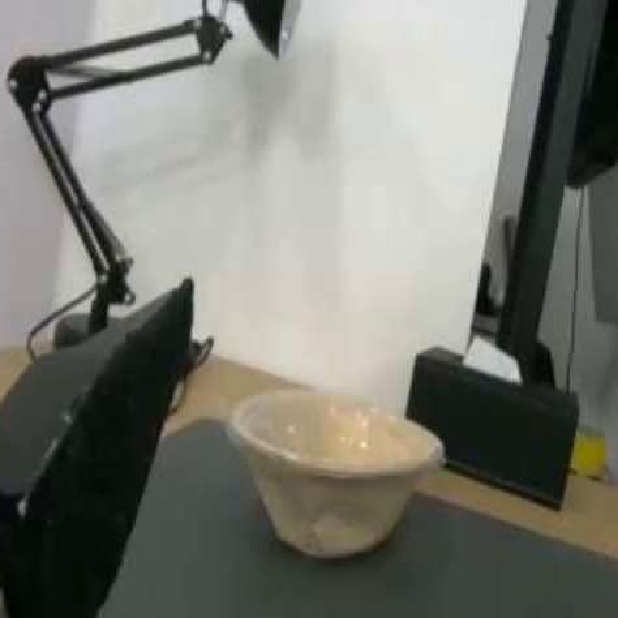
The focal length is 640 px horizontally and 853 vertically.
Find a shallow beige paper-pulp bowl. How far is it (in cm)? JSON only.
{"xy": [335, 486], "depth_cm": 44.9}
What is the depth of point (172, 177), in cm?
101.2
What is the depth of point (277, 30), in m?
0.786
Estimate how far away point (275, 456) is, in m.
0.436
